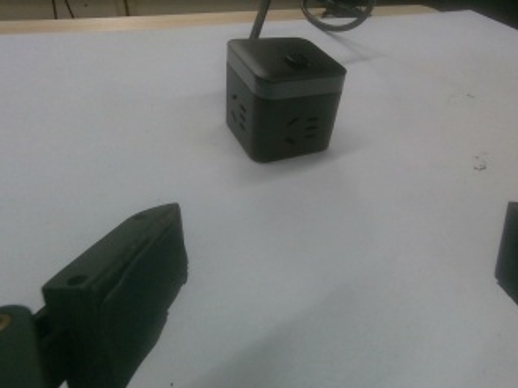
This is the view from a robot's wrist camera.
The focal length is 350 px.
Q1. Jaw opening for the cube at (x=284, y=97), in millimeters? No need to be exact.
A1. 73 millimetres.

